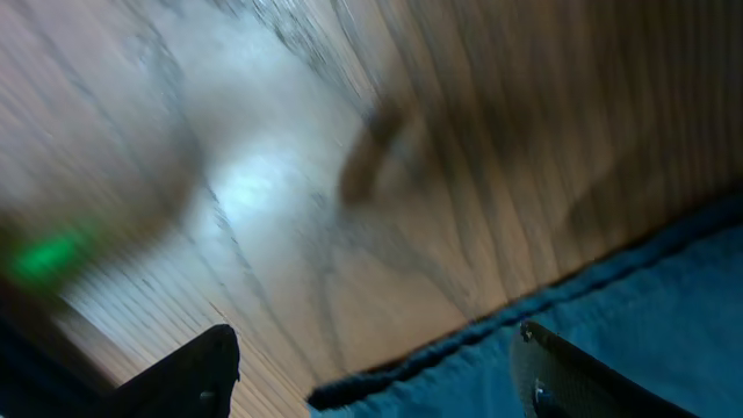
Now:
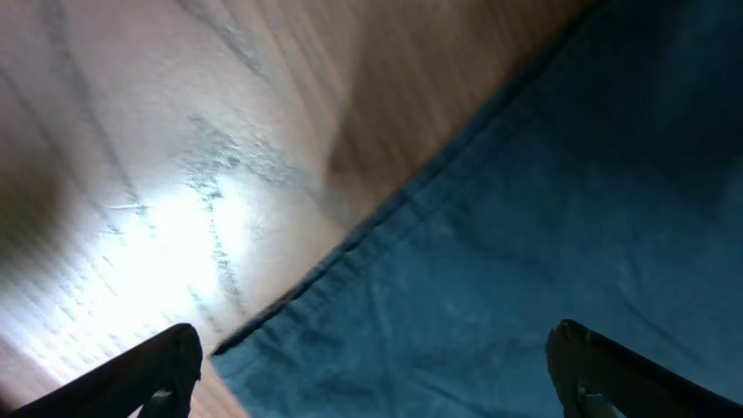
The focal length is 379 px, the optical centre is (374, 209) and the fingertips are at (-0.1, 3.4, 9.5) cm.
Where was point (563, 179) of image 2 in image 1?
out of view
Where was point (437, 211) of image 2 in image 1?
[582, 324]
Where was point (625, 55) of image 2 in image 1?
out of view
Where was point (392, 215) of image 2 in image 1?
[528, 318]
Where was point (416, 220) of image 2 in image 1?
[555, 328]
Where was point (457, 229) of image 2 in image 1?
[602, 343]
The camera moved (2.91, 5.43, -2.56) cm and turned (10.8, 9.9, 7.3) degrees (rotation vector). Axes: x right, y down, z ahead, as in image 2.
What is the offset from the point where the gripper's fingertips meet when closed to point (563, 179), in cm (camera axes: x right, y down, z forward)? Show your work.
In image 1: out of view, so can't triangulate
Depth ≈ 15.5 cm
Right of the camera = (x - centre x) * depth / focal length = (563 - 374) * 15.5 / 379 = 7.7 cm
Down from the camera = (y - centre y) * depth / focal length = (179 - 209) * 15.5 / 379 = -1.2 cm
From the fingertips = (right, down, depth) - fingertips = (7.7, -1.2, 15.5) - (-0.1, 3.4, 9.5) = (7.8, -4.6, 6.0) cm
Would closing now pinch that exact spot? no
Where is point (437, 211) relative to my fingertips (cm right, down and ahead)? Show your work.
In image 1: (582, 324)
Lens distortion: small
Without the rotation = (582, 324) rotated by (-10.8, -9.9, -7.3) degrees = (531, 371)
Shift in y = 371 - 211 = 160 px
Pixels from centre = 371 - 209 = 162 px
Depth = (focal length * move down - pixels from centre * move ahead) / shift = (379 * 5.43 - 162 * (-2.56)) / 160 = (2057.97 - (-414.72)) / 160 = 2472.69 / 160 = 15.5 cm
Right of the camera = (x - centre x) * depth / focal length = (437 - 374) * 15.5 / 379 = 2.6 cm
Down from the camera = (y - centre y) * depth / focal length = (211 - 209) * 15.5 / 379 = 0.1 cm
From the fingertips = (right, down, depth) - fingertips = (2.6, 0.1, 15.5) - (-0.1, 3.4, 9.5) = (2.7, -3.3, 6.0) cm
Would closing now pinch that exact spot? no
